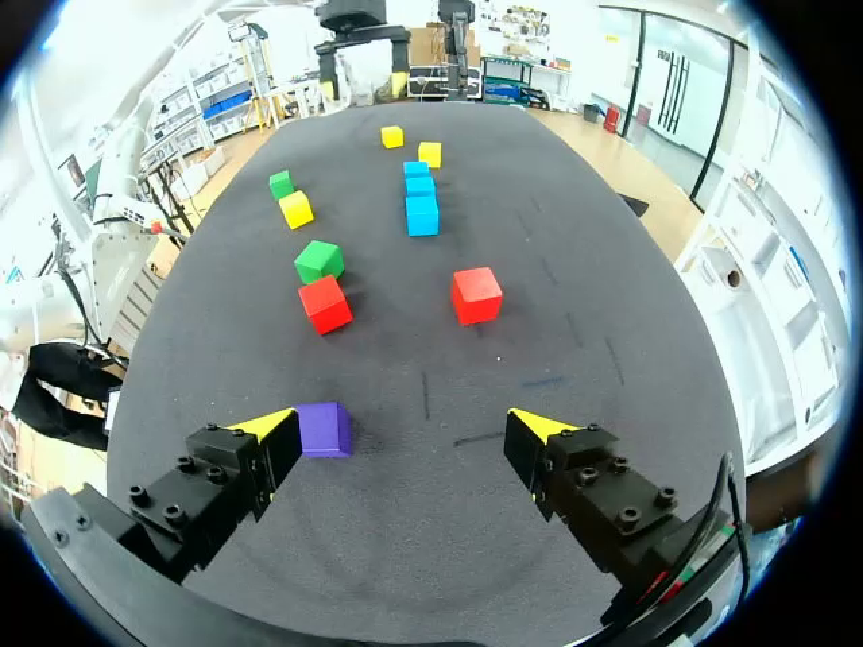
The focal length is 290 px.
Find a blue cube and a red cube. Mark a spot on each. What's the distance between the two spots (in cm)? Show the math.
Blue cube: at (424, 219), depth ≈ 26.6 cm
Red cube: at (478, 297), depth ≈ 19.9 cm
Offset across the image ≈ 8.8 cm
Depth offset = 26.6 − 19.9 = 6.7 cm
Total distance = √(offset across the image² + depth offset²) = √(8.8² + 6.7²) = 11.1 cm
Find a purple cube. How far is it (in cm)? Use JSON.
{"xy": [325, 421], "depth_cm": 15.1}
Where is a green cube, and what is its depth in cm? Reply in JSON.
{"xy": [318, 262], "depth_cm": 22.8}
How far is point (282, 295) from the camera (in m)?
0.247
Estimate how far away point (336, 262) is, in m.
0.243
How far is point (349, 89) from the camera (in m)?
2.954
